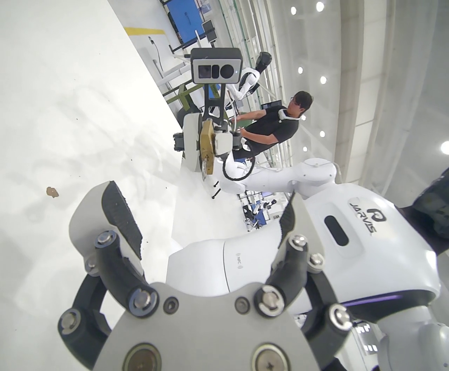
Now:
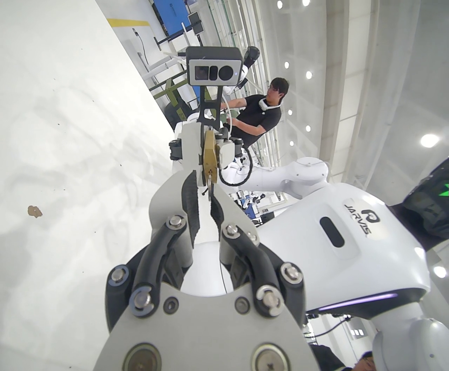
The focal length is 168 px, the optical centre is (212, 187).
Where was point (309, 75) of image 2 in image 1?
[324, 79]
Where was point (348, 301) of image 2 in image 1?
[352, 301]
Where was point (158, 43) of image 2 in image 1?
[172, 50]
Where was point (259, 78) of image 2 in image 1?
[271, 84]
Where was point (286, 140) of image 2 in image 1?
[300, 145]
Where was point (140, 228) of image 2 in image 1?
[147, 218]
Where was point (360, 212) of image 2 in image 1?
[366, 211]
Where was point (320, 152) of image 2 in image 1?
[335, 158]
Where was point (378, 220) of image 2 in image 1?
[384, 219]
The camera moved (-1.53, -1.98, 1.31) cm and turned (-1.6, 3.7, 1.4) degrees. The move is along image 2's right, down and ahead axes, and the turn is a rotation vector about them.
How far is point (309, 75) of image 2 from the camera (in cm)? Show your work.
Same point in image 1: (324, 79)
Lens distortion: too large to triangulate
Depth by eye ≈ 379.0 cm
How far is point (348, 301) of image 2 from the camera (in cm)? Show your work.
Same point in image 1: (352, 301)
Lens distortion: too large to triangulate
Depth by eye ≈ 29.7 cm
